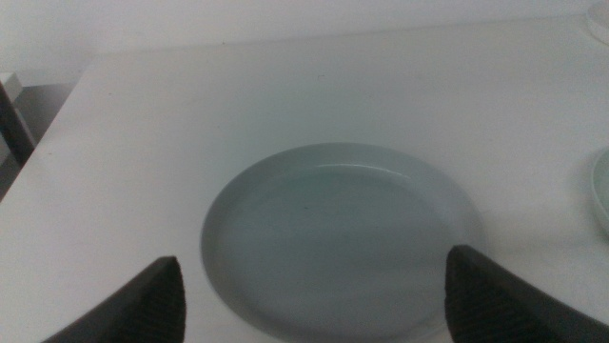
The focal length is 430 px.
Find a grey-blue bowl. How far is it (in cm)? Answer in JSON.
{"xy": [332, 237], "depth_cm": 30.6}
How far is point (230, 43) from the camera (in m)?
0.60
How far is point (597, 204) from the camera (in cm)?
30.5
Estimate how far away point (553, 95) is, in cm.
45.5
